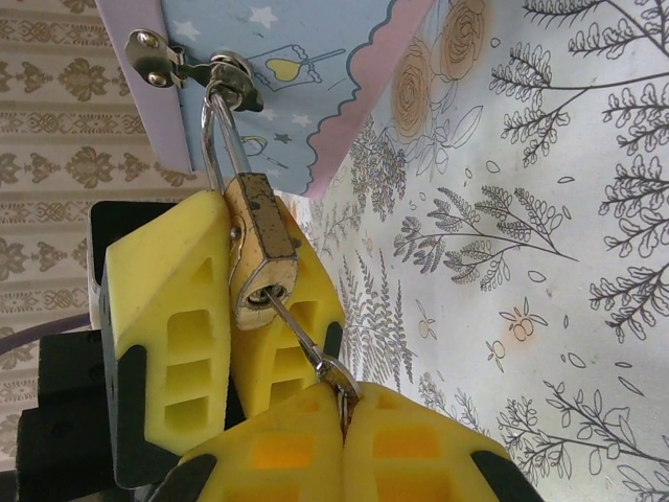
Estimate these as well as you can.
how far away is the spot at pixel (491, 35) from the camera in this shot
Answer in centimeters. Close to 12.3 cm.
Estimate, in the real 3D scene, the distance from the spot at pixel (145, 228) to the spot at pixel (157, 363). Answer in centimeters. Close to 3.3 cm.
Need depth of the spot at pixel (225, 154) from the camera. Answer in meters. Close to 0.168 m.
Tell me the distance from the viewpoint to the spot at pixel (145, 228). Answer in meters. Maybe 0.102 m.
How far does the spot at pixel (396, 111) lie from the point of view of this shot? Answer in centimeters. It's about 19.3 cm away.
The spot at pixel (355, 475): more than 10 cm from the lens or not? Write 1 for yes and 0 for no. 0
